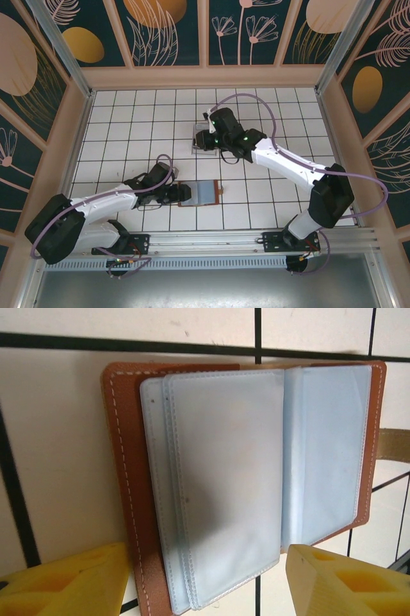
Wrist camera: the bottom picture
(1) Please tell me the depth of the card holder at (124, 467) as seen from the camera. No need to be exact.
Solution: Roughly 8cm
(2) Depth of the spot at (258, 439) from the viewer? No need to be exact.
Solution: Roughly 11cm
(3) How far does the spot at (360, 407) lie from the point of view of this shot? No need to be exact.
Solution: Roughly 14cm
